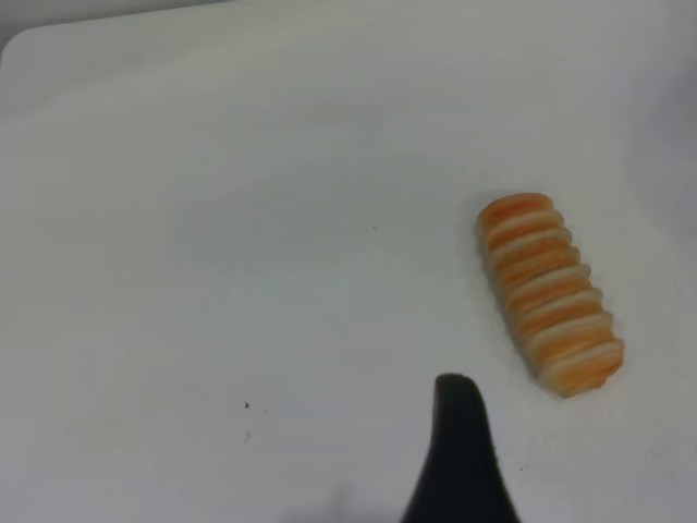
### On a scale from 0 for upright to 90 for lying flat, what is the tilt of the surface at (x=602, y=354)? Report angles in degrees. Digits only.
74

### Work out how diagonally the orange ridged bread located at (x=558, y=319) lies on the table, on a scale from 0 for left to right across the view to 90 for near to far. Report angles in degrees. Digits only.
74

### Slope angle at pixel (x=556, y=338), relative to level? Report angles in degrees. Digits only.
20

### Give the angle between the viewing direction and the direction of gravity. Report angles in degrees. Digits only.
23

